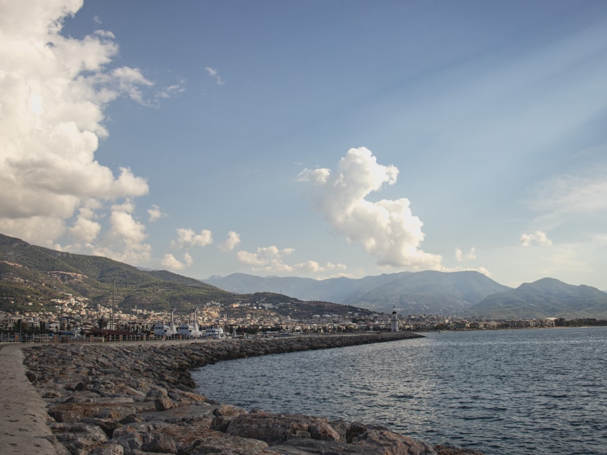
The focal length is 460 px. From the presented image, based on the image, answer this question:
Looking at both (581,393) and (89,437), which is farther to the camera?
(581,393)

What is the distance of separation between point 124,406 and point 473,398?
72.3 feet

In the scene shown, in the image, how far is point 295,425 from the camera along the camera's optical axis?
1372 centimetres

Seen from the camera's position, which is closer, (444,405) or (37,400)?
(37,400)

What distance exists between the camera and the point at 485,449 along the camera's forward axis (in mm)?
17727

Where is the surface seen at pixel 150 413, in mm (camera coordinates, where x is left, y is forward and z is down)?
(5442, 16326, 6653)

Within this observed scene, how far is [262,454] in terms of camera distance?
31.7 feet

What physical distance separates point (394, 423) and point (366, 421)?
1352 mm

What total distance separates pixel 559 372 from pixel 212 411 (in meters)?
38.9

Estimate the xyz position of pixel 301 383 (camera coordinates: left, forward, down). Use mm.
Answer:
(191, 38243, 13100)

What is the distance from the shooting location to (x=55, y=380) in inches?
991

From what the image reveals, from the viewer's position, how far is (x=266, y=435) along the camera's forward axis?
524 inches

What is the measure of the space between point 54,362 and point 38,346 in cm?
1788

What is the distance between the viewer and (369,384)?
1454 inches

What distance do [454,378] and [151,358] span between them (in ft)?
101

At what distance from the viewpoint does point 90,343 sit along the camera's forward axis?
6015cm

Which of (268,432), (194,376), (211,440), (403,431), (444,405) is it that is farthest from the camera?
(194,376)

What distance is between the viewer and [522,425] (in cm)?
2151

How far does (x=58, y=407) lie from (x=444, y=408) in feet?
65.6

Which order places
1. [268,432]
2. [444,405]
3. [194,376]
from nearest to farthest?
[268,432], [444,405], [194,376]

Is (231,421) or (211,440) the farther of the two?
(231,421)

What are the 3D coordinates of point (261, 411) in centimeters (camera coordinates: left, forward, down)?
(155, 1693, 684)

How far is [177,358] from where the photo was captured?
5441 cm
